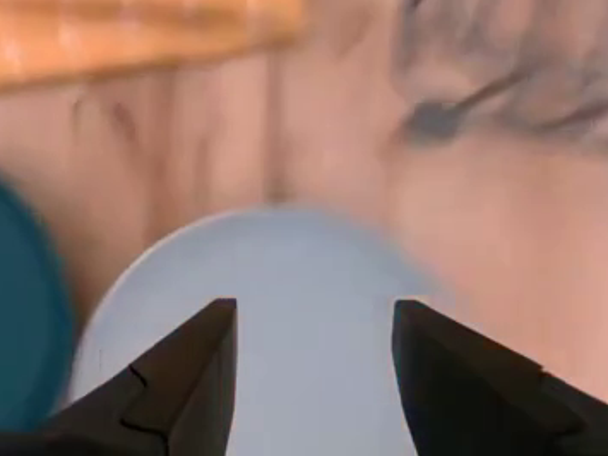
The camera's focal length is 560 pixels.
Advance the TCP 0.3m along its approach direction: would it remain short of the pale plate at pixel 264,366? No
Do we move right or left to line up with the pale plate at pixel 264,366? Left
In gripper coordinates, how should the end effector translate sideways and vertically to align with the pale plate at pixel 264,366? 0.013m left, 0.120m down
